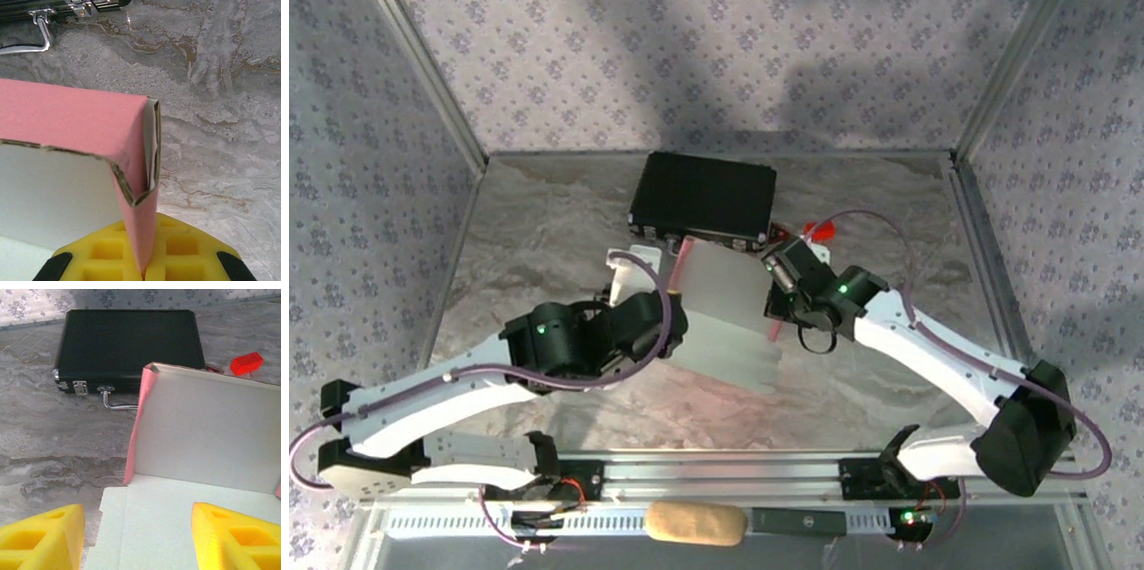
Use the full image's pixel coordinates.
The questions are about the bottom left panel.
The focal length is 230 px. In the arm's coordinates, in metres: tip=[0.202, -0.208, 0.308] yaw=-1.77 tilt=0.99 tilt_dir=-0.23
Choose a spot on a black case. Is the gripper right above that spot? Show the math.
Black case: pixel (128, 347)
Where the gripper would land: (131, 543)
Gap right in the image: about -0.009 m
Gap up in the image: about 0.364 m
Image right, in the arm's axes = (cos(yaw), sin(yaw)) = (cos(-1.77), sin(-1.77)) = (-0.198, -0.980)
Image up, in the arm's axes = (-sin(yaw), cos(yaw)) = (0.980, -0.198)
Move = gap right * image right + gap up * image up = -0.009 * (-0.198, -0.980) + 0.364 * (0.980, -0.198) = (0.359, -0.063) m
Target = tip + move = (0.202, -0.208) + (0.359, -0.063) = (0.561, -0.271) m
Length of the move = sqrt(0.359^2 + (-0.063)^2) = 0.364 m
Lined up (within 0.02 m)? 0.364 >= 0.02, so no
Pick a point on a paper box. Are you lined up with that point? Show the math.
Paper box: pixel (219, 435)
Where the gripper would land: (131, 543)
Gap right in the image: about 0.096 m
Gap up in the image: about 0.109 m
Image right, in the arm's axes = (cos(yaw), sin(yaw)) = (cos(-1.77), sin(-1.77)) = (-0.198, -0.980)
Image up, in the arm's axes = (-sin(yaw), cos(yaw)) = (0.980, -0.198)
Move = gap right * image right + gap up * image up = 0.096 * (-0.198, -0.980) + 0.109 * (0.980, -0.198) = (0.088, -0.116) m
Target = tip + move = (0.202, -0.208) + (0.088, -0.116) = (0.290, -0.324) m
Length of the move = sqrt(0.088^2 + (-0.116)^2) = 0.146 m
Lined up (within 0.02 m)? 0.146 >= 0.02, so no
